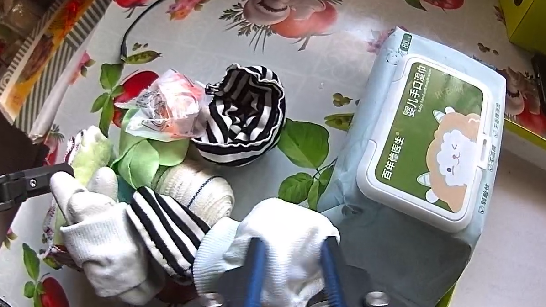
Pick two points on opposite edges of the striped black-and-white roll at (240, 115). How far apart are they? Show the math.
Real span ≈ 5.2 cm
Edge pixels: (209, 106), (282, 127)
Span in the image = √((282 - 209)² + (127 - 106)²) = 76 px
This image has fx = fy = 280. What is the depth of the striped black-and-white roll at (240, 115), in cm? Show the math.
Depth = focal length × real span / span in the image = 280 × 5.2 / 76 = 19.2 cm
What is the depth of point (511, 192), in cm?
17.2
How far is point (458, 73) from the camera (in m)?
0.14
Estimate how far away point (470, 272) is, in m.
0.16
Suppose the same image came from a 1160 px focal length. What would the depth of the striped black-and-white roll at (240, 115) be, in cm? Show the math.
Depth = focal length × real span / span in the image = 1160 × 5.2 / 76 = 79.4 cm
